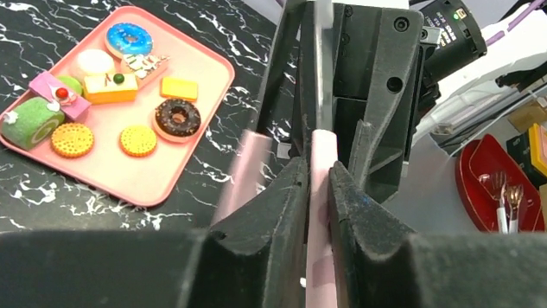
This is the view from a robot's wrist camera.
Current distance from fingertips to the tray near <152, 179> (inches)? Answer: approx 17.3 inches
